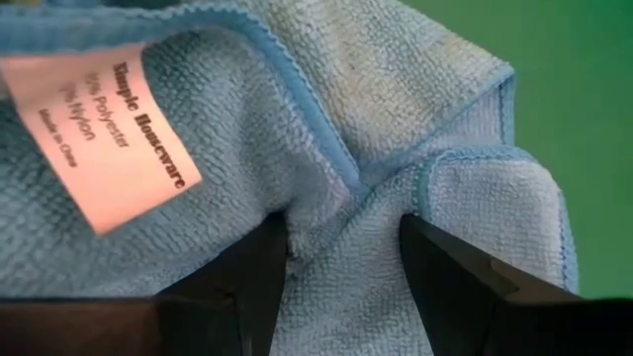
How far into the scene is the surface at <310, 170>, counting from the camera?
Depth: 0.09 m.
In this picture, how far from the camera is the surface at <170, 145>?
Somewhere near 0.08 m.
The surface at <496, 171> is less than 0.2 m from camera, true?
Yes.
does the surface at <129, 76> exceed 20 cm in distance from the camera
No.
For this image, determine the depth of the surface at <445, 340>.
About 0.08 m.
